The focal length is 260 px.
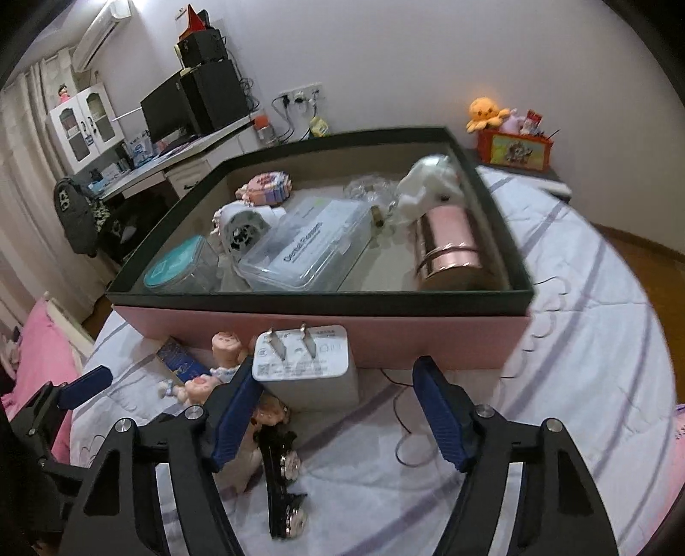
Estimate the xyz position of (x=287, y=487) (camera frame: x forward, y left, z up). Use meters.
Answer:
(0.100, 0.024, -0.093)

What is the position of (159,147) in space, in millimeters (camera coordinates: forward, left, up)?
(1437, 1346, 1113)

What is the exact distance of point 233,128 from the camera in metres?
1.006

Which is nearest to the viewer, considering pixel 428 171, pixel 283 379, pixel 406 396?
pixel 283 379

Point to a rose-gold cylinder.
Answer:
(448, 252)

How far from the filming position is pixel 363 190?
0.227 metres

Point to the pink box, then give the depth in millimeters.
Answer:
(317,295), 102 millimeters

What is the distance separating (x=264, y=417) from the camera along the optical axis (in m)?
0.104

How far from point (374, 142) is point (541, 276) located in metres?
0.214

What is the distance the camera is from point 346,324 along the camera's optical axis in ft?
0.354

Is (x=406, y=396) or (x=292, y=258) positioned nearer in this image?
(x=406, y=396)

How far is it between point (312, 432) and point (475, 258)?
0.386ft

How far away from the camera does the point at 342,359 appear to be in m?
0.098

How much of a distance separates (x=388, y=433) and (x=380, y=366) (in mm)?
36

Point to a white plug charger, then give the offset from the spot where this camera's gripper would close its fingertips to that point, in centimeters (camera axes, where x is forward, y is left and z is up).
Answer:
(306, 368), offset (-3.1, 1.3, 0.8)

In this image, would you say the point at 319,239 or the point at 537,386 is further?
the point at 319,239

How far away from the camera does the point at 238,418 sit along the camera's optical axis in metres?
0.081

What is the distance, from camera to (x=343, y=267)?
0.561 ft

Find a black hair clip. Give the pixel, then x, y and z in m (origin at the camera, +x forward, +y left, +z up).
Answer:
(281, 471), at (0.101, 0.026, -0.083)

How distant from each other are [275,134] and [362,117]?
1.635 ft

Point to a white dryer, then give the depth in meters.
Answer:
[244, 227], 0.179 meters

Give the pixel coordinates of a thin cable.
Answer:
(396,411)

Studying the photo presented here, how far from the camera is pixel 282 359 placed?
0.335 feet
